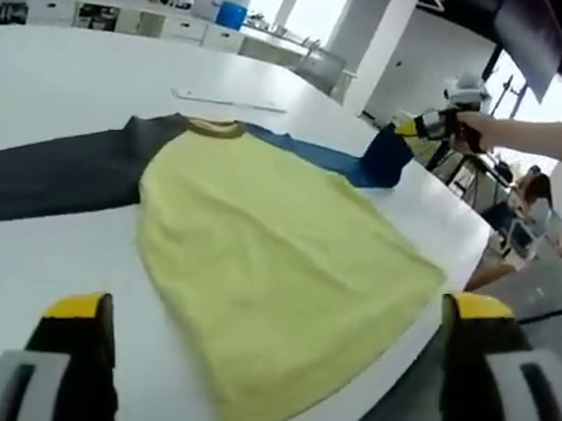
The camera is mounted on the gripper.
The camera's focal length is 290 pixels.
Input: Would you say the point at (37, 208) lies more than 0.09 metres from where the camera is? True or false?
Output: True
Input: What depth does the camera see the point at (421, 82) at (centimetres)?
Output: About 452.4 centimetres
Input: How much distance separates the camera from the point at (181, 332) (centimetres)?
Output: About 19.2 centimetres
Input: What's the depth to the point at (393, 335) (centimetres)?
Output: About 26.8 centimetres
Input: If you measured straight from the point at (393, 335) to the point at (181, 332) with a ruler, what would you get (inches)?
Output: About 8.2 inches
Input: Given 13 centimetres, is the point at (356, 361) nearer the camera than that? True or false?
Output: False
